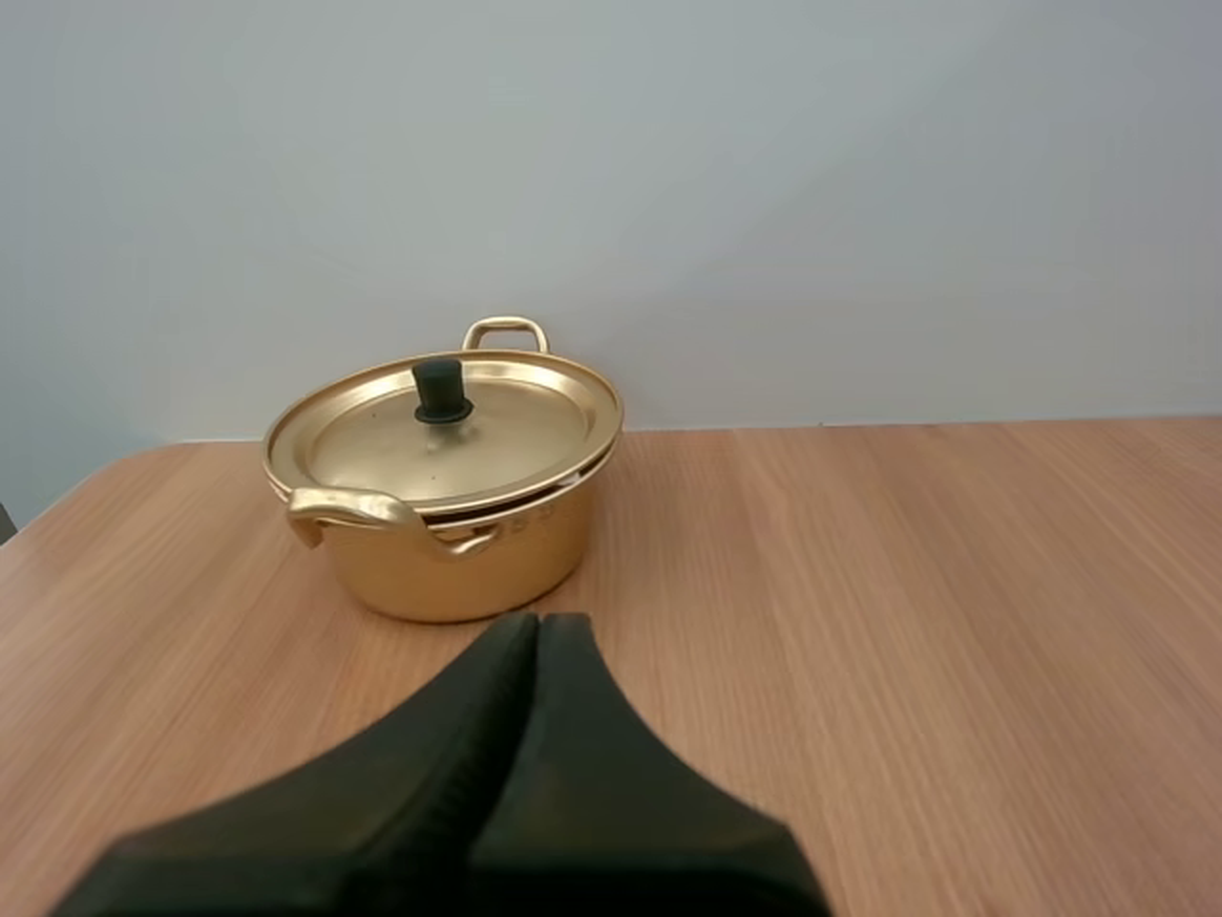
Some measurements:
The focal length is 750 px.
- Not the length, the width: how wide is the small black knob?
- 2.2 centimetres.
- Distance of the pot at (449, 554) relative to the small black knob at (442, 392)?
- 8.5 centimetres.
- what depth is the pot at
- 29.9 centimetres.
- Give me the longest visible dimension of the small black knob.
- 3.1 centimetres.
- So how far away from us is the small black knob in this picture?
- 34.6 centimetres.
